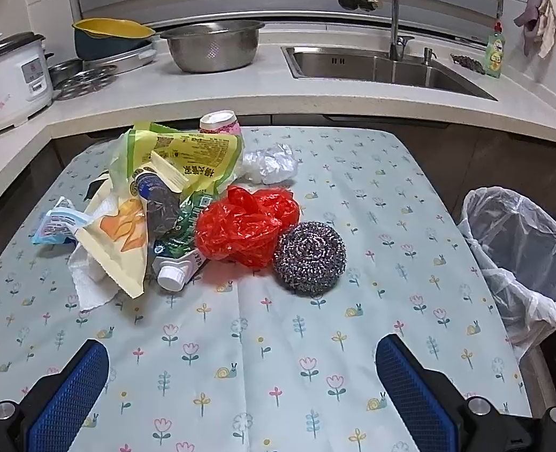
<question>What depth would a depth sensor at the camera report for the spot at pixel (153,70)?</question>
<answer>823 mm</answer>
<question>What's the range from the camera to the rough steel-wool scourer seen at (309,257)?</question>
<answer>327 mm</answer>
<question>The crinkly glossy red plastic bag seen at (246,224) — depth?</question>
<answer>316 mm</answer>
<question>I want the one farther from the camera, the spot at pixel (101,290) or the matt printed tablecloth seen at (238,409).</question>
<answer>the spot at pixel (101,290)</answer>
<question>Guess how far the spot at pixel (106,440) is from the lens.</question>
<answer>207 mm</answer>
